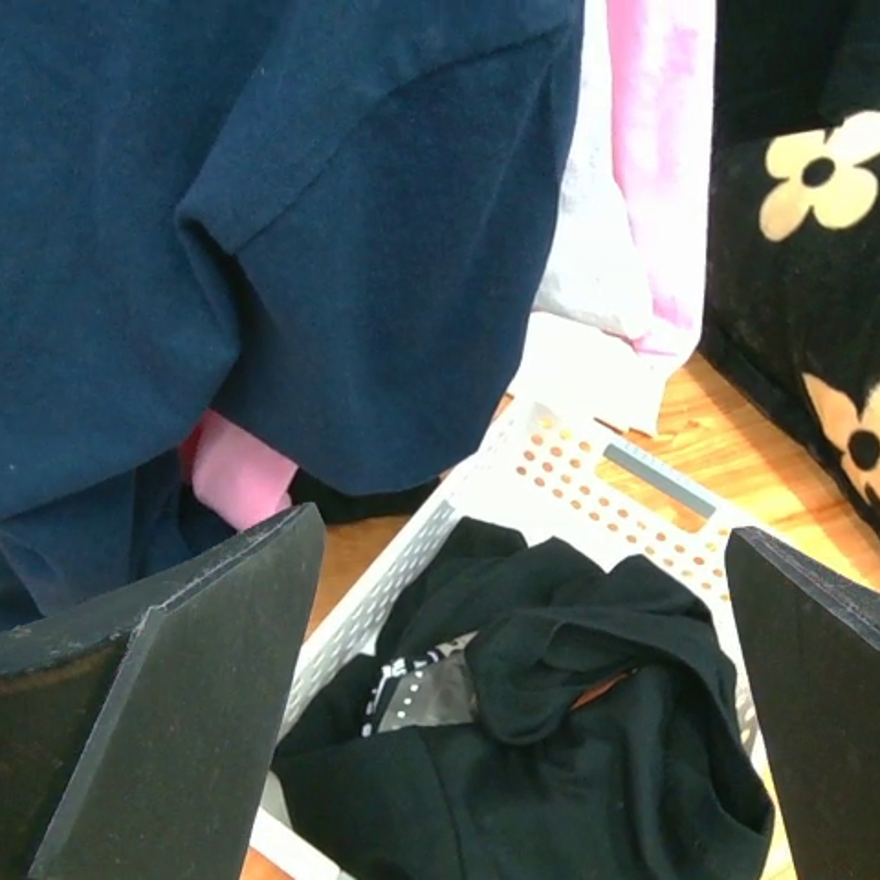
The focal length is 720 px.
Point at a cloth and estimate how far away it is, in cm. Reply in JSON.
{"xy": [571, 780], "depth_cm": 31.0}
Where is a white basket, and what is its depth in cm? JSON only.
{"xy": [534, 481], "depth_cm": 49.7}
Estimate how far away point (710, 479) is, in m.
0.589
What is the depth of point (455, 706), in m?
0.330
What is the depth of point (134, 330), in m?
0.197
